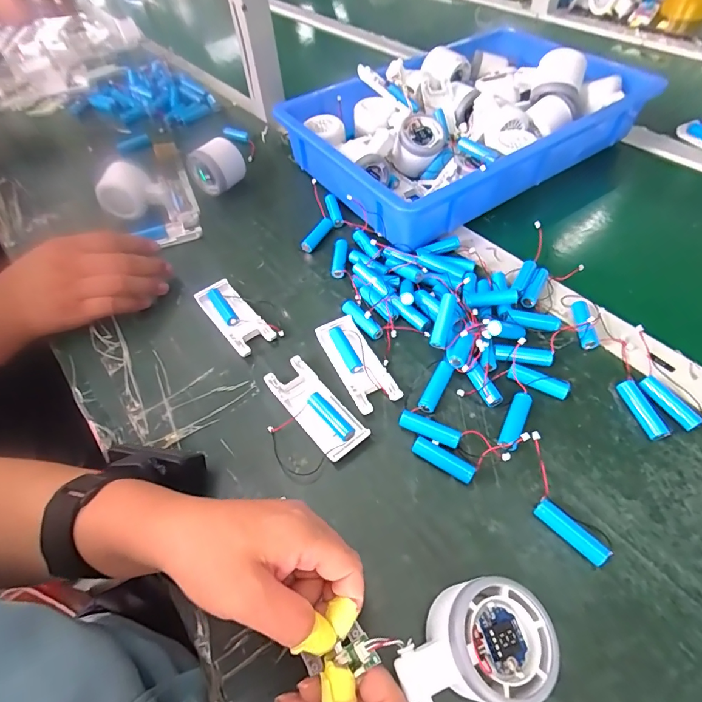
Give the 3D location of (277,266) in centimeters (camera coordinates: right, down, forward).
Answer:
(-8.6, -9.9, 48.7)

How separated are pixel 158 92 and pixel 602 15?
0.88 metres

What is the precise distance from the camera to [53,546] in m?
0.25

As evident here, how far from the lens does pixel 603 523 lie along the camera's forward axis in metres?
0.30

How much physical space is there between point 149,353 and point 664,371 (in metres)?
0.48

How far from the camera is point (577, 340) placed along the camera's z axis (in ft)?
1.29

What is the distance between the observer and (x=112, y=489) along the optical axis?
0.864ft

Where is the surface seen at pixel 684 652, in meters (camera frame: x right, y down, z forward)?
(0.207, 0.187, 0.257)

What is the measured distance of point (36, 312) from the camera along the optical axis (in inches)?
16.18

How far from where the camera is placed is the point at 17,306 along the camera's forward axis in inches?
16.01

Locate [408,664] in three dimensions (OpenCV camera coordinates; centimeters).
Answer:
(3.2, 17.1, 22.7)

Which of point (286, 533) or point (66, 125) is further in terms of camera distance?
point (66, 125)

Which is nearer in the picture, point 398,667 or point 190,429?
point 398,667

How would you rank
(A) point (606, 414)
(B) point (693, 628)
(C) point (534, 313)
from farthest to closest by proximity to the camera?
(C) point (534, 313), (A) point (606, 414), (B) point (693, 628)

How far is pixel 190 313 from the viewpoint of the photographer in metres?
0.45

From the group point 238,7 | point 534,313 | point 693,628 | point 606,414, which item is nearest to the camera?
point 693,628

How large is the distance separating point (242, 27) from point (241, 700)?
720mm

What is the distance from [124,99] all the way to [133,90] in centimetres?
3.0

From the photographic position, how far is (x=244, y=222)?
53.4cm

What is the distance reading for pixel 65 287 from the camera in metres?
0.41

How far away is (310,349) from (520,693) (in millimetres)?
293

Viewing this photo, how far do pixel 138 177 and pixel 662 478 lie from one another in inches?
24.93

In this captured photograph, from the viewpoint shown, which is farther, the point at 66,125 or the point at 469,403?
the point at 66,125
